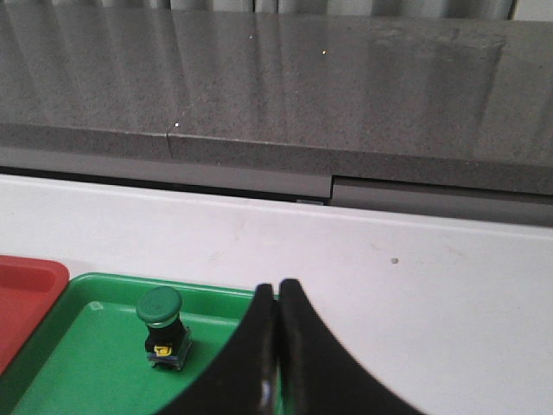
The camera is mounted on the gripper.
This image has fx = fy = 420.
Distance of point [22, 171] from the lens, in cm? In this image, the depth of point [22, 171] is roughly 67.6 centimeters.
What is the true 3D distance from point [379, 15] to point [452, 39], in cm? From point [379, 15] to point [452, 39] it is 19.6 centimeters.
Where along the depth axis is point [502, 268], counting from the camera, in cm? The z-distance from the camera to point [502, 268] is 50.3 centimeters.
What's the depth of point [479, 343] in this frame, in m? Seen from the camera, point [479, 343] lies at a depth of 0.424 meters.
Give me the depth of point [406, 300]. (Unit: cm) Point [406, 300] has a depth from the camera of 46.8 centimeters.
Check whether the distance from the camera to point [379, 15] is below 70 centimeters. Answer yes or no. No.
